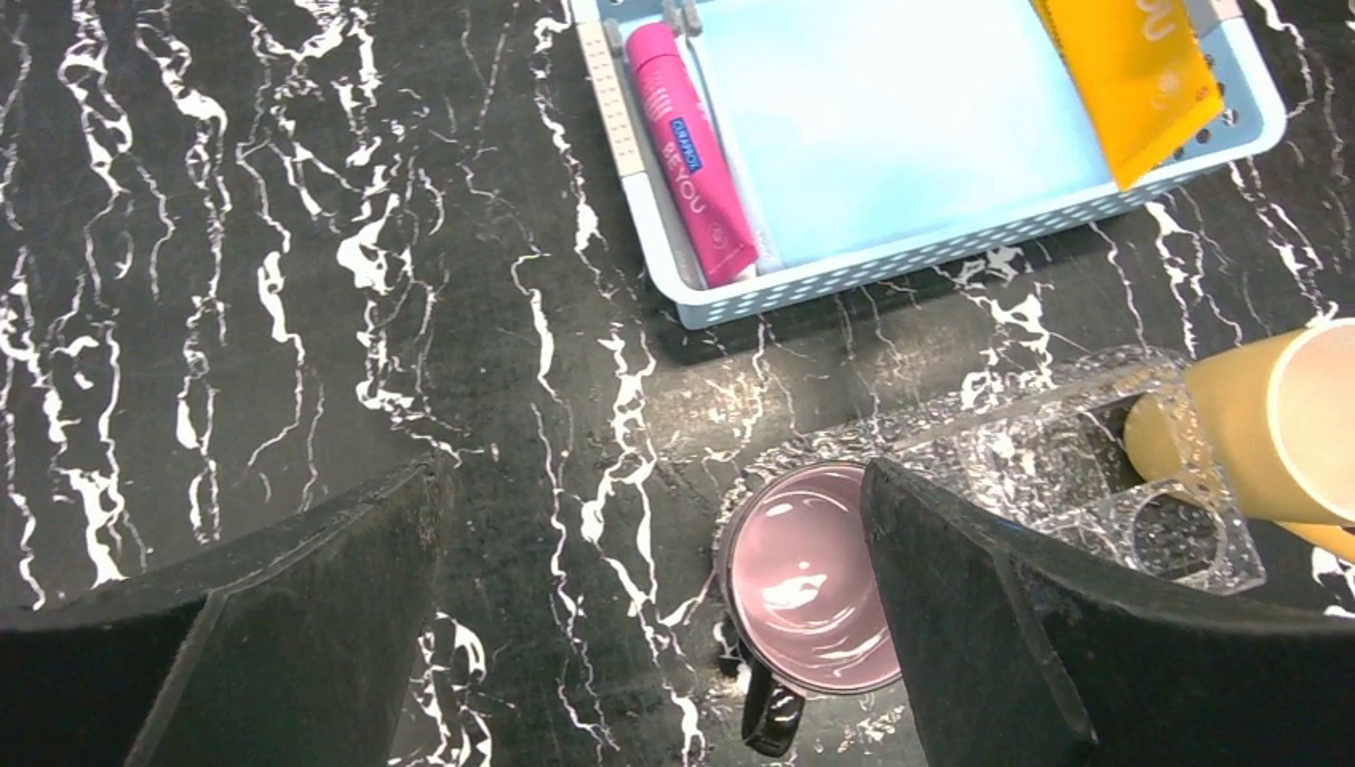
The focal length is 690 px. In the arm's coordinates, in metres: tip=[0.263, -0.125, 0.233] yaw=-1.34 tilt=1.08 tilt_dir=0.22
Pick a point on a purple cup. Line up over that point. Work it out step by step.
Purple cup: at (793, 555)
Spot straight below the gripper: (655, 506)
Error right in the picture ≈ 0.066 m
Error up in the picture ≈ -0.024 m
Picture right, in the arm's axes = (cos(yaw), sin(yaw)) = (cos(-1.34), sin(-1.34)) = (0.229, -0.973)
Picture up, in the arm's axes = (-sin(yaw), cos(yaw)) = (0.973, 0.229)
Move = error right × picture right + error up × picture up = 0.066 × (0.229, -0.973) + (-0.024) × (0.973, 0.229) = (-0.008, -0.070) m
New position = tip + move = (0.263, -0.125) + (-0.008, -0.070) = (0.255, -0.195) m
Length of the move = √((-0.008)² + (-0.070)²) = 0.070 m
Already lined up (within 0.02 m)? 0.070 ≥ 0.02, so no
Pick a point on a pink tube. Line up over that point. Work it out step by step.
Pink tube: at (679, 120)
Spot straight below the gripper: (655, 506)
Error right in the picture ≈ 0.013 m
Error up in the picture ≈ 0.198 m
Picture right, in the arm's axes = (cos(yaw), sin(yaw)) = (cos(-1.34), sin(-1.34)) = (0.229, -0.973)
Picture up, in the arm's axes = (-sin(yaw), cos(yaw)) = (0.973, 0.229)
Move = error right × picture right + error up × picture up = 0.013 × (0.229, -0.973) + 0.198 × (0.973, 0.229) = (0.196, 0.033) m
New position = tip + move = (0.263, -0.125) + (0.196, 0.033) = (0.459, -0.092) m
Length of the move = √(0.196² + 0.033²) = 0.199 m
Already lined up (within 0.02 m)? 0.199 ≥ 0.02, so no
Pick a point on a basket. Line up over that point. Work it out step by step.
Basket: at (1243, 131)
Spot straight below the gripper: (655, 506)
Error right in the picture ≈ 0.273 m
Error up in the picture ≈ 0.169 m
Picture right, in the arm's axes = (cos(yaw), sin(yaw)) = (cos(-1.34), sin(-1.34)) = (0.229, -0.973)
Picture up, in the arm's axes = (-sin(yaw), cos(yaw)) = (0.973, 0.229)
Move = error right × picture right + error up × picture up = 0.273 × (0.229, -0.973) + 0.169 × (0.973, 0.229) = (0.227, -0.227) m
New position = tip + move = (0.263, -0.125) + (0.227, -0.227) = (0.490, -0.352) m
Length of the move = √(0.227² + (-0.227)²) = 0.321 m
Already lined up (within 0.02 m)? 0.321 ≥ 0.02, so no
